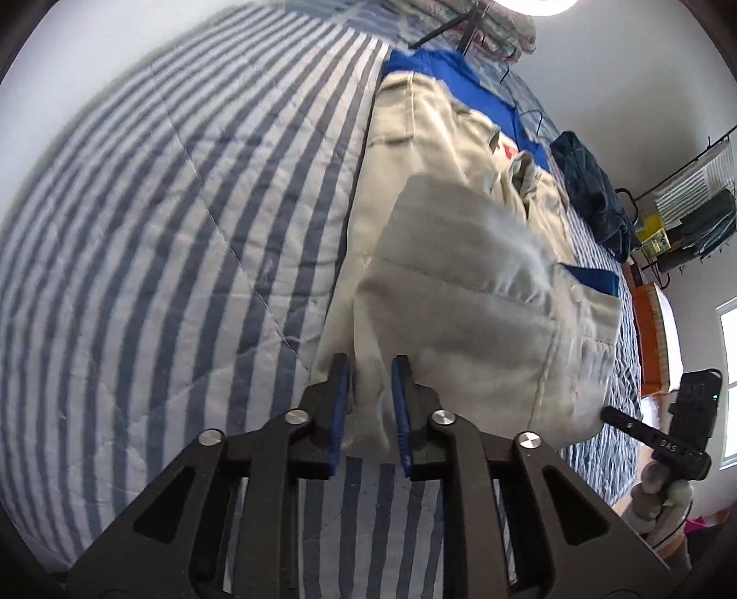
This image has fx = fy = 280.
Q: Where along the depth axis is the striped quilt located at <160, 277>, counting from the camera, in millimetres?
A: Around 116 mm.
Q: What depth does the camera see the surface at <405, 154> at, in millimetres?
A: Around 194 mm.
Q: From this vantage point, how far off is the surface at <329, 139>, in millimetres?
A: Around 194 mm.
